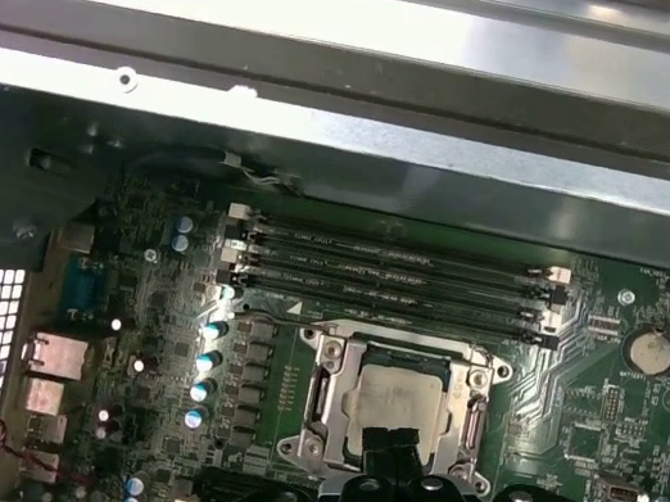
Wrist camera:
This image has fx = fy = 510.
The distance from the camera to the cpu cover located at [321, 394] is 23.8 cm.
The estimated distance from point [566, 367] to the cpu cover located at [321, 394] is 11.7 cm.
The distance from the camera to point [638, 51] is 26.6 cm.
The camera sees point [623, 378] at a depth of 23.6 cm.
